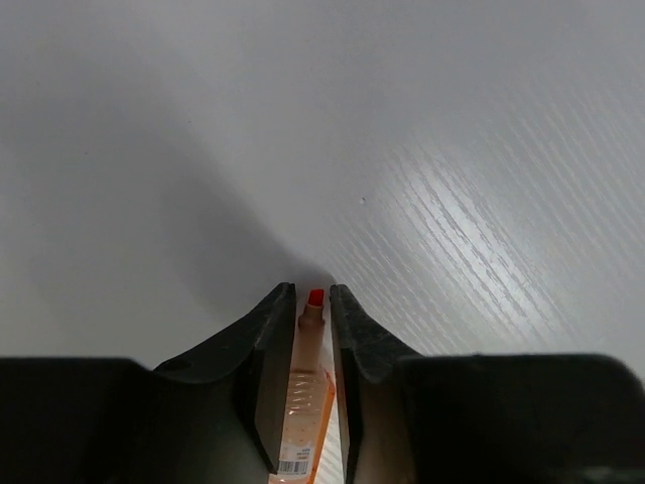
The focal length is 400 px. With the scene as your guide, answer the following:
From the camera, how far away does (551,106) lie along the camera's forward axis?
0.142m

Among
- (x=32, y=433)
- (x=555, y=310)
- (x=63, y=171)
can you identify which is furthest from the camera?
(x=555, y=310)

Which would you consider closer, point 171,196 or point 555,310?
point 171,196

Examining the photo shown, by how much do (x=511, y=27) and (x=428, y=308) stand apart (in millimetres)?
105

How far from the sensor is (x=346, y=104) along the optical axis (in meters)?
0.137

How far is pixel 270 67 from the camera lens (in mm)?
132

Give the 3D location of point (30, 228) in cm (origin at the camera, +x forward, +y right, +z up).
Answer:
(13.7, -10.3, 0.7)

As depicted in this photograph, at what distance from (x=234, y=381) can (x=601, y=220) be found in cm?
15.6

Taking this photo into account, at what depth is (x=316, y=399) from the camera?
14.7 centimetres

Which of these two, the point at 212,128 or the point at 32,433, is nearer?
the point at 32,433

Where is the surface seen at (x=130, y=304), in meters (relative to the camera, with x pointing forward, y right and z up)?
(0.144, -0.072, -0.021)

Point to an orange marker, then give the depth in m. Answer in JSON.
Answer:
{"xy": [305, 393], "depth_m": 0.146}

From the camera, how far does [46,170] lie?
0.133 metres

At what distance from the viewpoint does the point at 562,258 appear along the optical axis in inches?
6.07

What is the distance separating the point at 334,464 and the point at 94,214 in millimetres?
135

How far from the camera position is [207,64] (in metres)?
0.131

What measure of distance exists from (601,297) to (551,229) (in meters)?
0.038

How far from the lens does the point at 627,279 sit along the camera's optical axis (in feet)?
0.519
